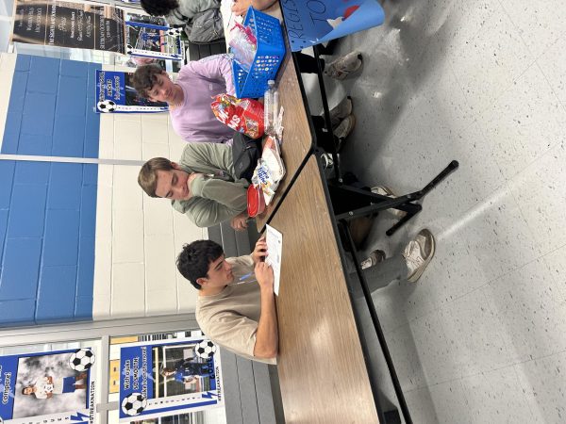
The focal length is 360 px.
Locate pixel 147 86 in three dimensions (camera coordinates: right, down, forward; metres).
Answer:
(-0.86, -0.80, 2.27)

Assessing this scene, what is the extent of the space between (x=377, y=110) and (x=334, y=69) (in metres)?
0.46

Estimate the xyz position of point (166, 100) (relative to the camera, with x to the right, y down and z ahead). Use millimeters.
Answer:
(-769, -738, 2352)

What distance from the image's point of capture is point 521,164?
1.41 metres

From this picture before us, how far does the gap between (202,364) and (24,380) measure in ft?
3.48

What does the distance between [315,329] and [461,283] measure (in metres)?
0.75

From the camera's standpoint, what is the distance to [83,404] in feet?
7.25

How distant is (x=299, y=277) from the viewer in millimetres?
1483

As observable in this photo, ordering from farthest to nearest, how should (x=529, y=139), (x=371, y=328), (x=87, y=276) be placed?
(x=87, y=276) → (x=371, y=328) → (x=529, y=139)

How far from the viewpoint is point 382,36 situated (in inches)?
84.5

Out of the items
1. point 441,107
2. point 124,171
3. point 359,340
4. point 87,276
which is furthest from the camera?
point 124,171

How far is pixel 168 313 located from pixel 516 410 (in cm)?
216

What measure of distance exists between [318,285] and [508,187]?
882 millimetres

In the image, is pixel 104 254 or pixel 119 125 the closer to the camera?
pixel 104 254

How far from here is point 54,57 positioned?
335 centimetres

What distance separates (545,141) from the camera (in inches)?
52.7

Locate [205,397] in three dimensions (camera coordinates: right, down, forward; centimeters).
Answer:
(-53, 127, 244)

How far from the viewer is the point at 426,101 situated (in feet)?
6.04

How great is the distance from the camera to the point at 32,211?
264 cm

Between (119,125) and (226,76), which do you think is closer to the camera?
(226,76)

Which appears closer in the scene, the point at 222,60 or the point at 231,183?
the point at 231,183

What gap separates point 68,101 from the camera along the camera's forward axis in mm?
3152

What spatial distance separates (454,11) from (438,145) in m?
0.64
